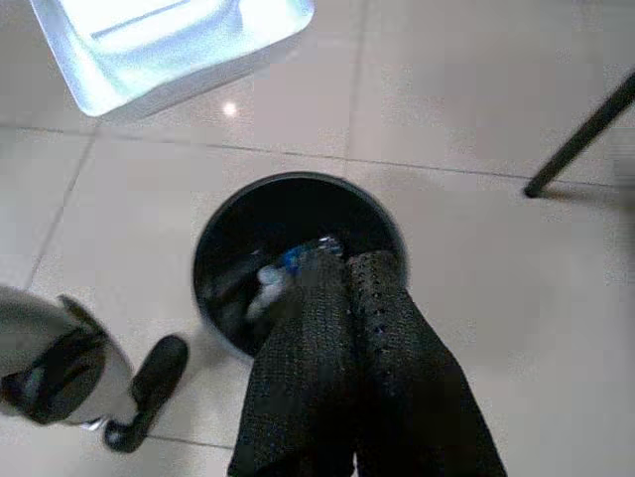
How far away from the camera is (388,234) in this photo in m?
0.48

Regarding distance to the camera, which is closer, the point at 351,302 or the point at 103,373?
the point at 351,302

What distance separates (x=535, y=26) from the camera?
920 mm

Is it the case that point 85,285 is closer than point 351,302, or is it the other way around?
point 351,302

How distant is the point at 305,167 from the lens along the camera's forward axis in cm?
79.9

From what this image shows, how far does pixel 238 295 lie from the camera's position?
0.56m

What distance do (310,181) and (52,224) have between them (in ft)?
1.85

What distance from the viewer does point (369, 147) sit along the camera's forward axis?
2.671 ft

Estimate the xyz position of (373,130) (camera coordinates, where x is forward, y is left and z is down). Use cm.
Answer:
(83.0, -11.7, -21.1)

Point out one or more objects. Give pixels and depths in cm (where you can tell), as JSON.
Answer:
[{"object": "bin", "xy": [213, 248], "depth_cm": 49.9}, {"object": "foam container", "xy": [168, 41]}]

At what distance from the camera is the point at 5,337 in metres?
0.29

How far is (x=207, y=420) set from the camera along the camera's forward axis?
0.62m

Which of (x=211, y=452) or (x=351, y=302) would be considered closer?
(x=351, y=302)

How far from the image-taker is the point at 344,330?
0.214 feet

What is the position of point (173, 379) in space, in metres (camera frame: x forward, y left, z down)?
(0.619, 0.224, 0.227)

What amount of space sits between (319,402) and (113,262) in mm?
767

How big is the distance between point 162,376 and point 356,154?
53.0cm

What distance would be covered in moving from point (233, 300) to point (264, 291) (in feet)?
0.18
